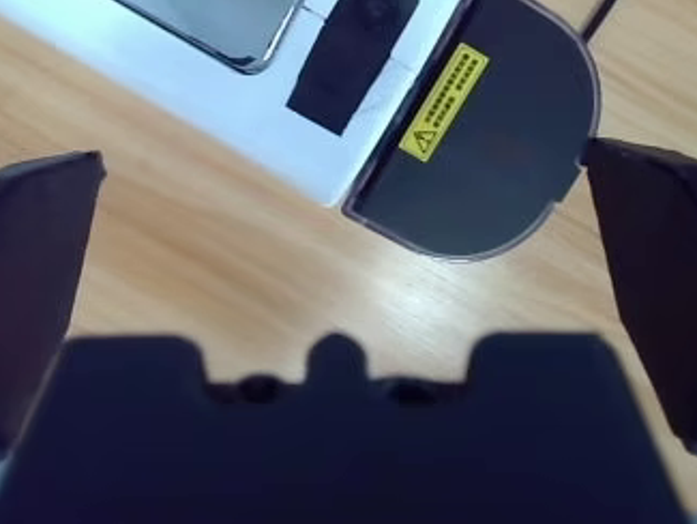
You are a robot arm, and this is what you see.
I'd like the distance from the camera to pixel 318,194. Use metres. Answer: 0.207 m
I'd like the distance from the camera to pixel 601,280. Use metres. Answer: 0.417 m
I'd like the distance from the camera to pixel 406,327. Use metres. Answer: 0.425 m
